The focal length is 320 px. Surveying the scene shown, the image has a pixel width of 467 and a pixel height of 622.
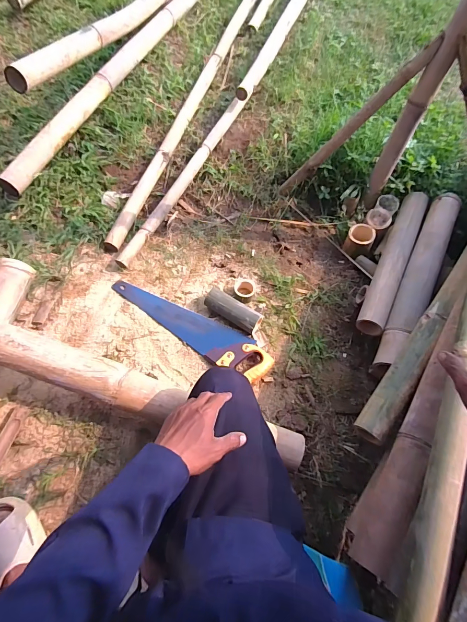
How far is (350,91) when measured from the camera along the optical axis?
1290mm

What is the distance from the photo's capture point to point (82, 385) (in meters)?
0.69

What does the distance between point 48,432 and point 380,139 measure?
1.28 m

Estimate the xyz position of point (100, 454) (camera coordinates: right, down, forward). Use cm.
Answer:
(-30.8, 33.0, 74.8)

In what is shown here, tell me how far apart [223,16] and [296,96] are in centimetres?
73.5

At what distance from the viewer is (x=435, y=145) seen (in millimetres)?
1089

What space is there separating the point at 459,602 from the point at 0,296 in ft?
3.42

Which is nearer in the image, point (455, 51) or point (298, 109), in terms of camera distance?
point (455, 51)

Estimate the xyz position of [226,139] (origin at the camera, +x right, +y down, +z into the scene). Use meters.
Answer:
(-0.025, -0.659, 1.243)

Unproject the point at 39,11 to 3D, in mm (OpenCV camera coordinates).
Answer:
(-824, -1274, 1378)

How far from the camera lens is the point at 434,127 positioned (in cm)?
119.3

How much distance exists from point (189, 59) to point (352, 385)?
149.6 cm

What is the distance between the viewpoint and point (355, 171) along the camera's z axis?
43.80 inches

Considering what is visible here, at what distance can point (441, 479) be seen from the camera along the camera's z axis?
0.48 meters

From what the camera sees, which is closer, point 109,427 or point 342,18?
point 109,427

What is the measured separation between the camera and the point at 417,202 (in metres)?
1.01

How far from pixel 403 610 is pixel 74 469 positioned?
0.66 m

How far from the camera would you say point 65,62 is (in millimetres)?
969

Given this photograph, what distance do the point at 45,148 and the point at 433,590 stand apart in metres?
1.35

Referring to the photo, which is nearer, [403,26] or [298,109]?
[298,109]

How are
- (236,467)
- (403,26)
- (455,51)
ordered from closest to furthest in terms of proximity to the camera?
(236,467)
(455,51)
(403,26)

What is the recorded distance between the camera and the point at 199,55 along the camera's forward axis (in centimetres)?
143.6

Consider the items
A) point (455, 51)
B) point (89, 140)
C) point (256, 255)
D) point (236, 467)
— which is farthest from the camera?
point (89, 140)
